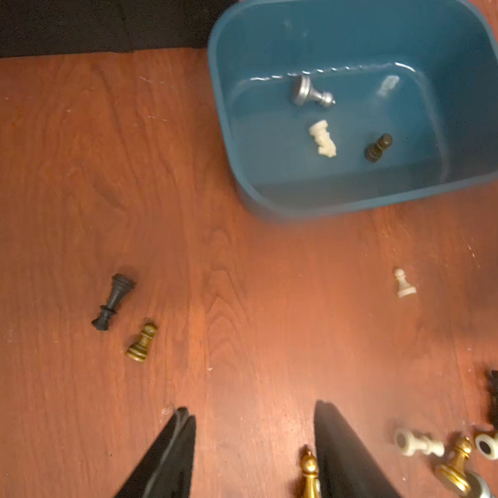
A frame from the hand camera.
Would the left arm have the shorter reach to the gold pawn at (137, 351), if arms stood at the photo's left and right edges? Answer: yes
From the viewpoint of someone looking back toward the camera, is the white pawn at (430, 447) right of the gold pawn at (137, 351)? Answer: no
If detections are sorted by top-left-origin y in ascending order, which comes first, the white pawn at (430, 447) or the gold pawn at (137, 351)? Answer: the gold pawn
